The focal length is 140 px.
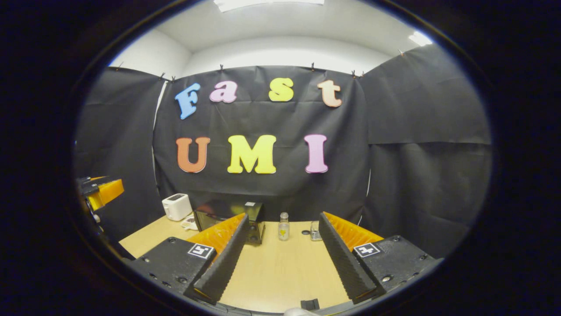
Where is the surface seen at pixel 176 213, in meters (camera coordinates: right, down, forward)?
(-0.699, 0.395, 0.680)

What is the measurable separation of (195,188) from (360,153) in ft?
4.52

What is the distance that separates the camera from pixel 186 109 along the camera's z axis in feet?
3.15

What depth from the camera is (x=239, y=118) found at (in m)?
1.01

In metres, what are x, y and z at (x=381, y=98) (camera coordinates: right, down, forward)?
(0.798, -0.575, 0.798)

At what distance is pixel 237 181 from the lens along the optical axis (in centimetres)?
99.1

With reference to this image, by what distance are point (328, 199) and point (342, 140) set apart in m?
0.54

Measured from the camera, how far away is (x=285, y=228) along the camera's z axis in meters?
0.65

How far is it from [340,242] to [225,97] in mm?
1229

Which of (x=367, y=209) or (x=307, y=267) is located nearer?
(x=307, y=267)

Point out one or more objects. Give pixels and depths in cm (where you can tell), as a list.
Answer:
- oven (236, 208): 68.9 cm
- small glass bottle (284, 226)
- table (280, 272)

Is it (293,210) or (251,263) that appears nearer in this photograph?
(251,263)

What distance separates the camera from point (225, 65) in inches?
39.56

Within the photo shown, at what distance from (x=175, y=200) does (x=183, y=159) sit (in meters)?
0.42

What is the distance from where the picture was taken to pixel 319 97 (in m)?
1.06

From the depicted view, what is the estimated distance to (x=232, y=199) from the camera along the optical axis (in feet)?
3.14

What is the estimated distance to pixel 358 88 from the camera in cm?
104.7

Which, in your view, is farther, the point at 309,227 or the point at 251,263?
the point at 309,227
